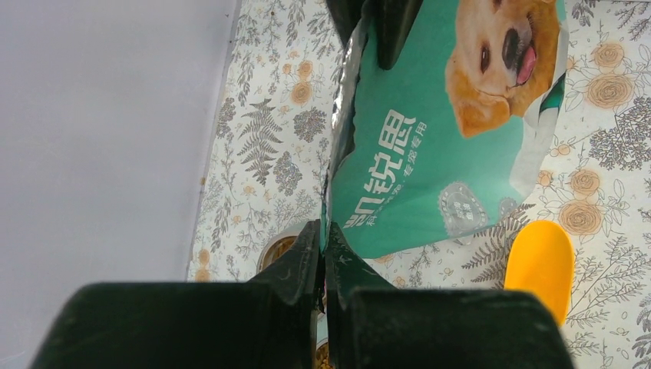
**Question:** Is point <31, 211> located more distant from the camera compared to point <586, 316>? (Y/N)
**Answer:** Y

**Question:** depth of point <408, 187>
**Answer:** approximately 18.2 centimetres

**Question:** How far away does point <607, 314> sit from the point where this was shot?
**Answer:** approximately 35.1 centimetres

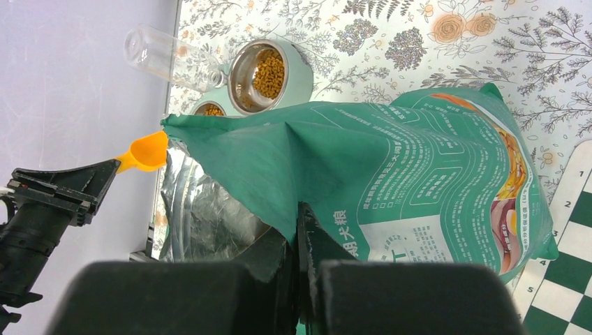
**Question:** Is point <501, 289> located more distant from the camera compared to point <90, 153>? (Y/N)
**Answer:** N

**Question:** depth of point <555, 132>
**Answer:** approximately 35.6 centimetres

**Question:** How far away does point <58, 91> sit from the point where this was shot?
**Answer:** approximately 62.0 centimetres

